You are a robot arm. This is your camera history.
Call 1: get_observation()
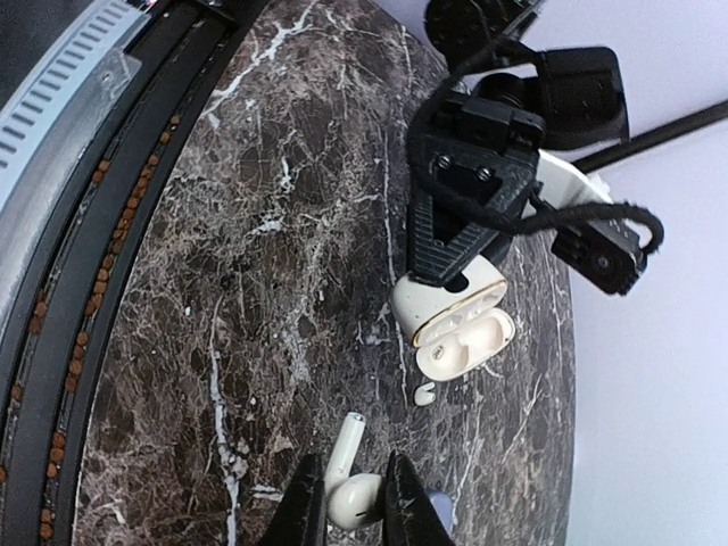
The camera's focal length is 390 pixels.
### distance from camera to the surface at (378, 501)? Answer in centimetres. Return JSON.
{"answer_cm": 7.0}

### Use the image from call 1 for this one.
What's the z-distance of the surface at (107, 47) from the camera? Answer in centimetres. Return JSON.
{"answer_cm": 21.2}

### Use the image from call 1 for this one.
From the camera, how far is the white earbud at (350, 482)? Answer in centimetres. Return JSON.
{"answer_cm": 8.2}

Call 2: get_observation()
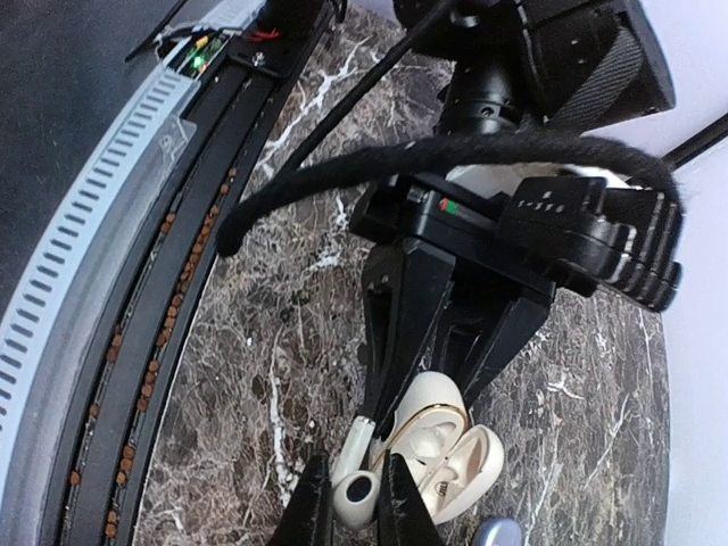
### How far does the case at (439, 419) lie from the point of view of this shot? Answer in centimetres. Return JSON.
{"answer_cm": 12.8}

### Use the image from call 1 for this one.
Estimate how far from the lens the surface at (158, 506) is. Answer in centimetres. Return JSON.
{"answer_cm": 17.9}

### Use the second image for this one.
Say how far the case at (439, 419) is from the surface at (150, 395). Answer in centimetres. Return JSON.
{"answer_cm": 18.7}

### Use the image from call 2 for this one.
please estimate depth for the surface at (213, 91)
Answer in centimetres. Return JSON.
{"answer_cm": 32.0}

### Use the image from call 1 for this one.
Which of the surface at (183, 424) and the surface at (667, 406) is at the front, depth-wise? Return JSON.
{"answer": "surface at (183, 424)"}

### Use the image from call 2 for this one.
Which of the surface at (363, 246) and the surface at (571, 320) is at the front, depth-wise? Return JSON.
{"answer": "surface at (363, 246)"}

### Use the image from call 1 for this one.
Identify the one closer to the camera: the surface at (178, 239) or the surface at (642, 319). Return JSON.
{"answer": "surface at (178, 239)"}

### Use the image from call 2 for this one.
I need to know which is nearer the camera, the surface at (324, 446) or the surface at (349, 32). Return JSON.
{"answer": "surface at (324, 446)"}

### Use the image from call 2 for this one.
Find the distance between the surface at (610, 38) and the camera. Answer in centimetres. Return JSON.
{"answer_cm": 10.8}

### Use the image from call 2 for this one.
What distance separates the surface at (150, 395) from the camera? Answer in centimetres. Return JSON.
{"answer_cm": 22.0}

